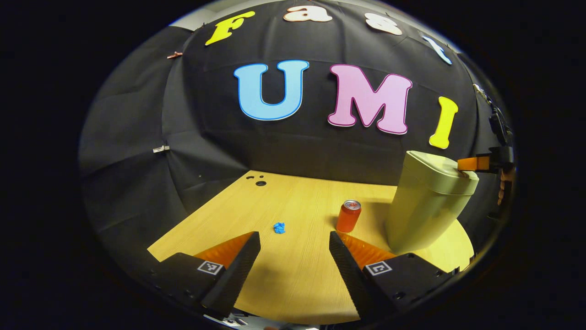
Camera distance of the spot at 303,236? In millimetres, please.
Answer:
Estimated at 395 millimetres.
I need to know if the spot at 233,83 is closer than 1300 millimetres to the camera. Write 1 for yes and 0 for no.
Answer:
1
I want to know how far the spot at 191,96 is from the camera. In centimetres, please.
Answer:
I'd estimate 57.0 centimetres.
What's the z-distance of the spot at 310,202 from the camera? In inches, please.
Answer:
Estimated at 22.1 inches.
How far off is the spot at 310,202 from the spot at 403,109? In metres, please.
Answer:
Around 0.591 metres, point to point.
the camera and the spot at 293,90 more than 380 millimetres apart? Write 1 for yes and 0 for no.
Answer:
1
